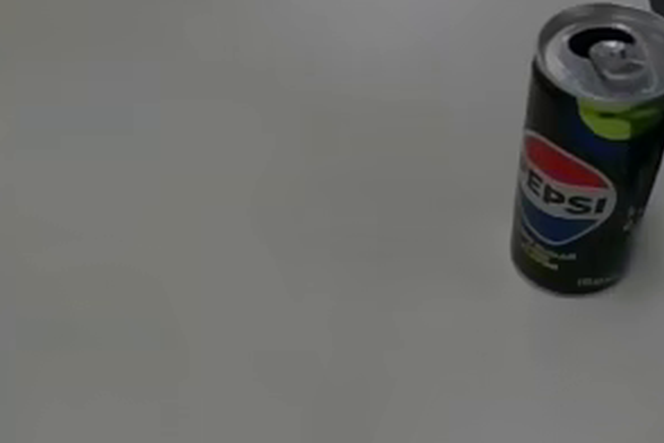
camera to the can at pixel (592, 152) distance pls
Answer in centimeters. No need to be exact. Format: JSON Answer: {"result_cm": 30}
The can at pixel (592, 152), length end to end (centimeters)? No need to be exact. Format: JSON Answer: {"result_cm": 11}
Estimate the can at pixel (592, 152)'s real width, not how big it looks in the image. Answer in centimeters. No need to be exact. Format: JSON Answer: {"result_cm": 5}
